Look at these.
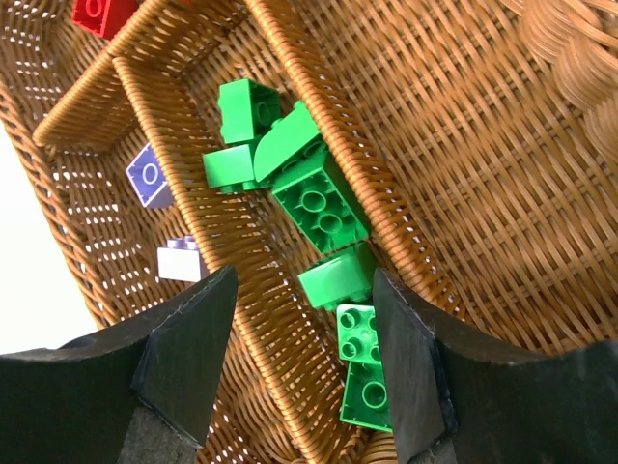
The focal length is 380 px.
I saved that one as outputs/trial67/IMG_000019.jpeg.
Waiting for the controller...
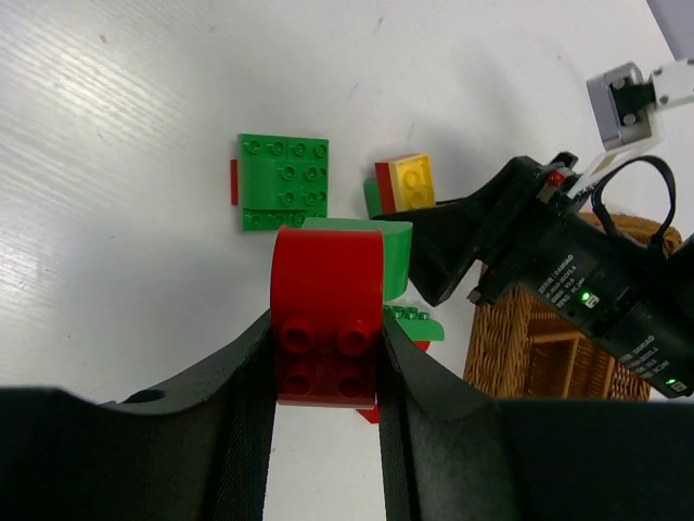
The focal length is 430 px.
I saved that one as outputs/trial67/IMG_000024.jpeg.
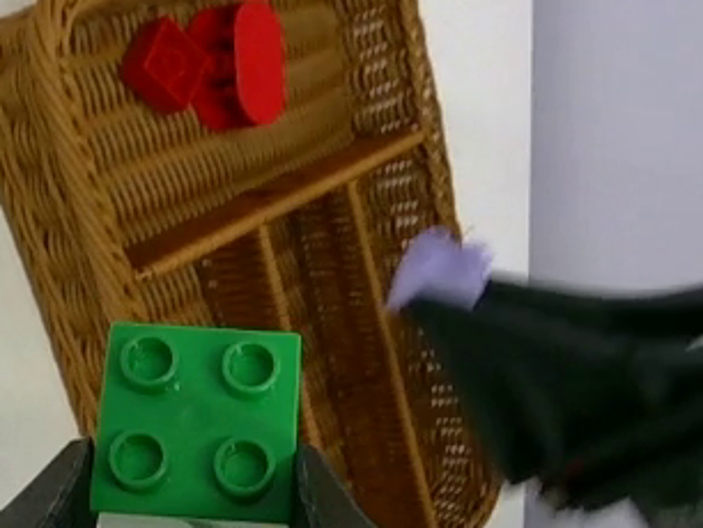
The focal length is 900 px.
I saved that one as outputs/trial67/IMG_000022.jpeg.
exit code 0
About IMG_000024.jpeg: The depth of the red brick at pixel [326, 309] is 11.9 cm.
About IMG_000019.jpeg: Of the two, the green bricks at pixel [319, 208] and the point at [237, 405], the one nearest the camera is the green bricks at pixel [319, 208].
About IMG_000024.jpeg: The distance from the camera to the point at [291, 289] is 11.8 cm.
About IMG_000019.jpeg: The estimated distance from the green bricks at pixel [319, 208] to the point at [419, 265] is 6.0 cm.
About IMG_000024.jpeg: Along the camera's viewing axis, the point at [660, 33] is 52.0 cm out.
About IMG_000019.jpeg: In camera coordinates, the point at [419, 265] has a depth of 15.6 cm.
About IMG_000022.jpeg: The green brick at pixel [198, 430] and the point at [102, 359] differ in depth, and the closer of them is the green brick at pixel [198, 430].
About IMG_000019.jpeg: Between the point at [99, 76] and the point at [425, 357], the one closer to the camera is the point at [425, 357].
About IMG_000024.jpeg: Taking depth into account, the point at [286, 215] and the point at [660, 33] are 54.8 cm apart.
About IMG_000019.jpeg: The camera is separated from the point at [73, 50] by 28.6 cm.
